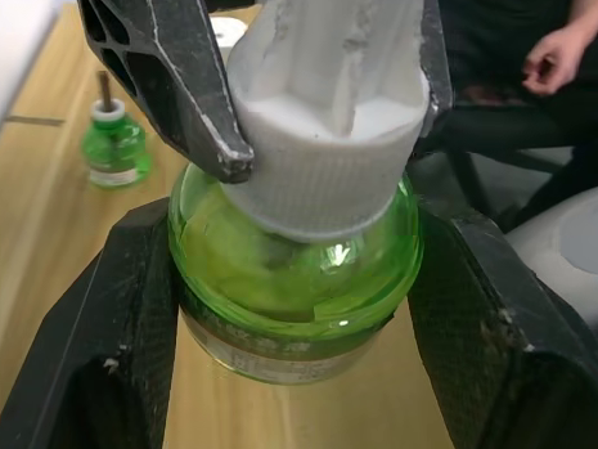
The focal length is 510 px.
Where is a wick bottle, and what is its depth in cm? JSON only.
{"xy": [111, 144], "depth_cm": 31.7}
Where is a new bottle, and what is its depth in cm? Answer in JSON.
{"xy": [289, 283], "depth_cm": 6.9}
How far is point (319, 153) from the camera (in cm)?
5.7
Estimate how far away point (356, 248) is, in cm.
7.0
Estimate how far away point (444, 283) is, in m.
0.07
